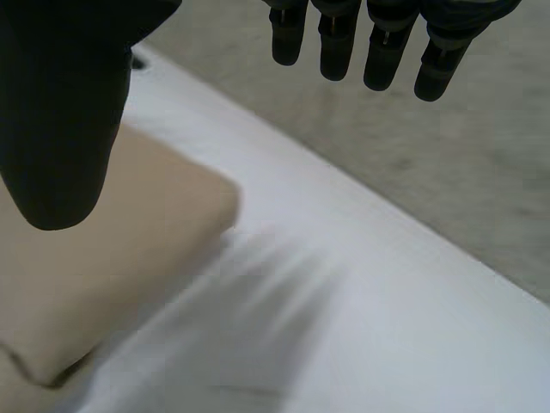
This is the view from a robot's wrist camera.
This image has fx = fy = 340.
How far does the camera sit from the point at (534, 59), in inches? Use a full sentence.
From the viewpoint of this photo, the point at (534, 59) is 19.2 inches away.
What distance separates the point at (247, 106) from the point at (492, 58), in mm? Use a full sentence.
The point at (247, 106) and the point at (492, 58) are 444 millimetres apart.
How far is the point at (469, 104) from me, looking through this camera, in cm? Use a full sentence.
The point at (469, 104) sits 53.8 centimetres from the camera.
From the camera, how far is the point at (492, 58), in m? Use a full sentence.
Measured from the camera, the point at (492, 58) is 0.510 metres away.
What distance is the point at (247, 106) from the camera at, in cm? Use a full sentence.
The estimated depth of the point at (247, 106) from the camera is 72.7 centimetres.
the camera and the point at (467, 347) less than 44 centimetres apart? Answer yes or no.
Yes
